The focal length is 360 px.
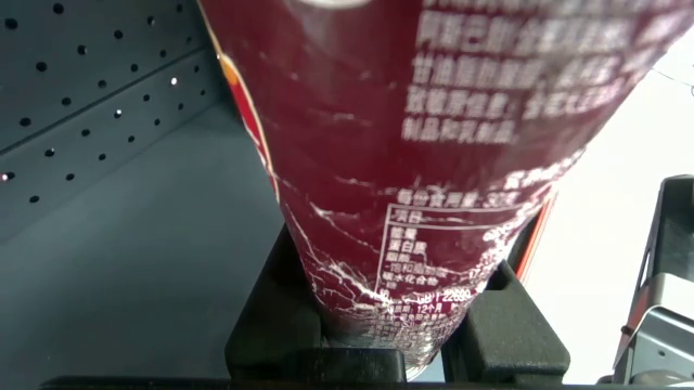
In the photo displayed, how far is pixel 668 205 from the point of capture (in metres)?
0.521

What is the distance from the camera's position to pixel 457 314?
7.3 centimetres

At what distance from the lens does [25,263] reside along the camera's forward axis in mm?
230

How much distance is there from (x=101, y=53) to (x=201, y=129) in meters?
0.098

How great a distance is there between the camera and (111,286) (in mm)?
231

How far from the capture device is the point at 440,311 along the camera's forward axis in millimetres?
69

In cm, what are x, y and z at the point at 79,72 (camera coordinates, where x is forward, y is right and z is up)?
(22.4, -16.9, 8.1)

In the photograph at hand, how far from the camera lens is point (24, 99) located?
0.206 m

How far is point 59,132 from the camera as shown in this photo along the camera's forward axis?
23.1 cm

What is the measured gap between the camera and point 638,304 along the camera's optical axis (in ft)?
1.479

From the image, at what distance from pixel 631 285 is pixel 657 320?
9.5 centimetres

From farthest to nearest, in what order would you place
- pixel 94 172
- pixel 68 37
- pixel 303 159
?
pixel 94 172 > pixel 68 37 > pixel 303 159

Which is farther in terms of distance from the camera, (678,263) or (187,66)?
(678,263)

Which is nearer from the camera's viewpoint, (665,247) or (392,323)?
(392,323)

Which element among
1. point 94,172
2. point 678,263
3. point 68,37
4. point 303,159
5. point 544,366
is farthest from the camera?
point 678,263

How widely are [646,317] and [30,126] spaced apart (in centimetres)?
61.8

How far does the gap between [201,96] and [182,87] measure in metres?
0.023

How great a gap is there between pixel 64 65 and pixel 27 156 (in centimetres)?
6.2

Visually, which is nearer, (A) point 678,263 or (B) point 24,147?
(B) point 24,147

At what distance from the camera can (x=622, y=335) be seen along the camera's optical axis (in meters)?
0.452

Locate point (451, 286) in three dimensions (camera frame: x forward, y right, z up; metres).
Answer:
(0.062, 0.019, -0.015)

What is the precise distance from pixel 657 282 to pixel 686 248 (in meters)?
0.082

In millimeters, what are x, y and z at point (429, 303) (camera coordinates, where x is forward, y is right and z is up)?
(66, 16, -20)
